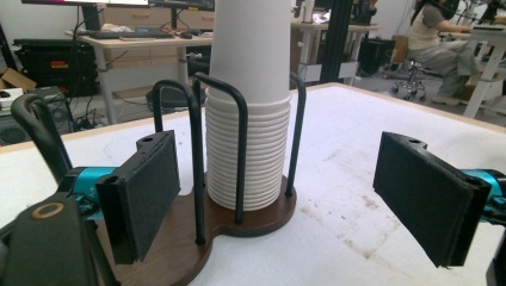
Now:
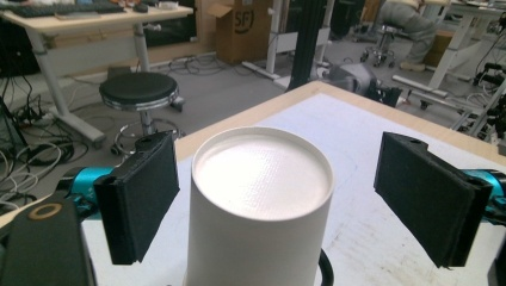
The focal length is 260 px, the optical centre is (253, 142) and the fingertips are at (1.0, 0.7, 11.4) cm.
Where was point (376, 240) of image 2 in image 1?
[368, 160]
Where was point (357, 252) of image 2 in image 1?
[349, 163]
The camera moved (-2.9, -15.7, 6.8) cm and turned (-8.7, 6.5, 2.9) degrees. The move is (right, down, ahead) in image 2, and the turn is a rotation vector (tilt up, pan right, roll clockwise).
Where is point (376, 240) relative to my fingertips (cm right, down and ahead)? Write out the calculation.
In image 1: (368, 160)
Lens distortion: small
With the camera's turn undone = (368, 160) rotated by (8.7, -6.5, -2.9) degrees = (334, 116)
Disparity in y = 116 − 240 = -124 px
Pixels from centre = 116 − 142 = -26 px
Depth = (focal length × move down − pixels from centre × move ahead) ÷ disparity = (260 × (-15.7) − (-26) × 6.8) ÷ (-124) = (-4082 − (-176.8)) ÷ (-124) = -3905.2 ÷ (-124) = 31.5 cm
Right of the camera ≈ 15.1 cm
Down from the camera ≈ 11.9 cm
From the fingertips = (right, down, depth) − fingertips = (15.1, 11.9, 31.5) − (1.0, 0.7, 11.4) = (14.1, 11.2, 20.1) cm
If I closed now, would that point be between the fingertips? no
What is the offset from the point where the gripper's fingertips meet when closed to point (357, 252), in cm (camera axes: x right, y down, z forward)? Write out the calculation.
In image 1: (349, 163)
Lens distortion: small
With the camera's turn undone = (349, 163) rotated by (8.7, -6.5, -2.9) degrees = (317, 119)
Disparity in y = 119 − 252 = -133 px
Pixels from centre = 119 − 142 = -23 px
Depth = (focal length × move down − pixels from centre × move ahead) ÷ disparity = (260 × (-15.7) − (-23) × 6.8) ÷ (-133) = (-4082 − (-156.4)) ÷ (-133) = -3925.6 ÷ (-133) = 29.5 cm
Right of the camera = (x − centre x) × depth ÷ focal length = (357 − 253) × 29.5 ÷ 260 = 11.8 cm
Down from the camera = (y − centre y) × depth ÷ focal length = (252 − 142) × 29.5 ÷ 260 = 12.5 cm
From the fingertips = (right, down, depth) − fingertips = (11.8, 12.5, 29.5) − (1.0, 0.7, 11.4) = (10.8, 11.8, 18.1) cm
If I closed now, would that point be between the fingertips? no
